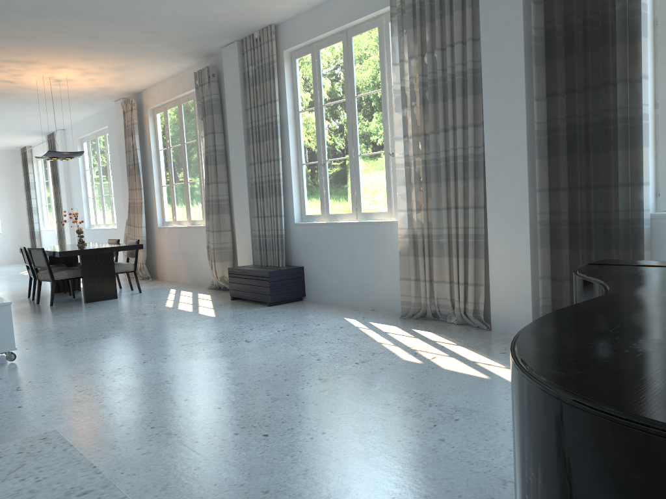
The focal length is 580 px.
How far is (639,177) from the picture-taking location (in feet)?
12.5

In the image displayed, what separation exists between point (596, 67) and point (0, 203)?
16548 millimetres

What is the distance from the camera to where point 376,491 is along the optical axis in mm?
2205

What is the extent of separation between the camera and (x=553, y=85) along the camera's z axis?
13.4 feet

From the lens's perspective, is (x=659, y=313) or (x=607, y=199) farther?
(x=607, y=199)

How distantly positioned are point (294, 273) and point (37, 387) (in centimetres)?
330

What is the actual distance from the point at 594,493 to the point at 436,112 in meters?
4.57

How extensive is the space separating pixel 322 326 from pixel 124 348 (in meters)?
1.72

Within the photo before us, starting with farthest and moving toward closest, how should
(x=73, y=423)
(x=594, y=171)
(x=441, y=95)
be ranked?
1. (x=441, y=95)
2. (x=594, y=171)
3. (x=73, y=423)

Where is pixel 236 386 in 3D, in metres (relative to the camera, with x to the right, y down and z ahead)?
(-0.61, 0.82, 3.64)

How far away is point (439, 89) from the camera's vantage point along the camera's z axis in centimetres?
490

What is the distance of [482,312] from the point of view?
4720 mm

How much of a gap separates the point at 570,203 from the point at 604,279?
2498mm

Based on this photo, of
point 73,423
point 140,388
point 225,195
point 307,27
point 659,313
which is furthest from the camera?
point 225,195

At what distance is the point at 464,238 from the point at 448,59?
150 cm

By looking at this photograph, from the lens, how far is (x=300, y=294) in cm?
679

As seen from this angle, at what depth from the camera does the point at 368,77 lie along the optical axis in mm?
5817

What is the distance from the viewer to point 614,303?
1.38 m

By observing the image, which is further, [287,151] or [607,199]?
[287,151]

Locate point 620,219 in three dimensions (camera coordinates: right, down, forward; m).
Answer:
(1.91, -0.25, 3.83)

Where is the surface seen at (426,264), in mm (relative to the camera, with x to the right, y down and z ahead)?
(845, 72, 5185)

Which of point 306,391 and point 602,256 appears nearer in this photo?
point 306,391

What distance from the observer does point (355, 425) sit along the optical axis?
2.88 metres
